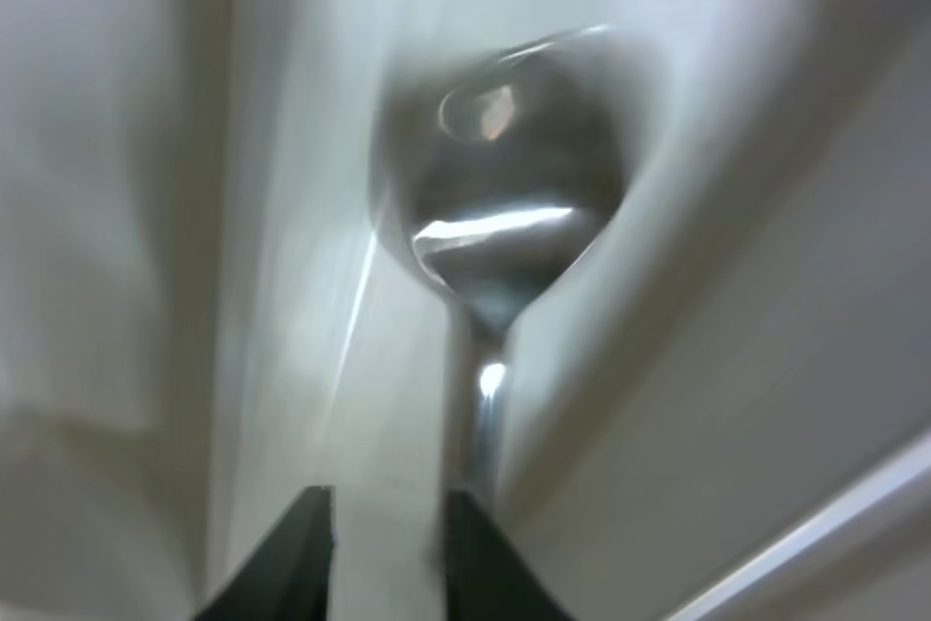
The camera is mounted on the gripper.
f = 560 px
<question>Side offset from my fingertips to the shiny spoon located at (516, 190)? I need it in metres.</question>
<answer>Right by 0.027 meters.</answer>
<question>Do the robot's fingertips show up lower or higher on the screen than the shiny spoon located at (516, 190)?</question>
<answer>Lower.</answer>
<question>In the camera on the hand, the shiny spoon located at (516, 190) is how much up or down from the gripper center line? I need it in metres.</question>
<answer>Up by 0.046 meters.</answer>
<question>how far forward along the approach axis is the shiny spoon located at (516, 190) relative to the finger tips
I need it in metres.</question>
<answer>Approx. 0.042 meters.</answer>
